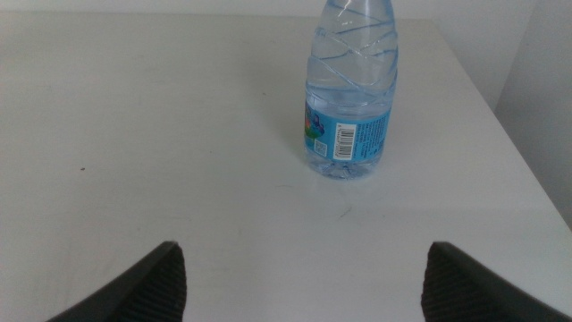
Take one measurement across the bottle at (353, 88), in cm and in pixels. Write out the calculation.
True size ≈ 6.0 cm
Edge pixels: (305, 86), (394, 90)
Size in pixels = √((394 - 305)² + (90 - 86)²) = 89 px
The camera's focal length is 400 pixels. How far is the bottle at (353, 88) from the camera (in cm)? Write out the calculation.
Distance from the camera = focal length · true size / size in pixels = 400 · 6.0 / 89 = 27.0 cm
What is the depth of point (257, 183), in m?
0.316
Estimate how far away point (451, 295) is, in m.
0.100
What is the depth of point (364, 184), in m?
0.318
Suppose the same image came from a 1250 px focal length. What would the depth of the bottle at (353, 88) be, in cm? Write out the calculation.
Distance from the camera = focal length · true size / size in pixels = 1250 · 6.0 / 89 = 84.3 cm
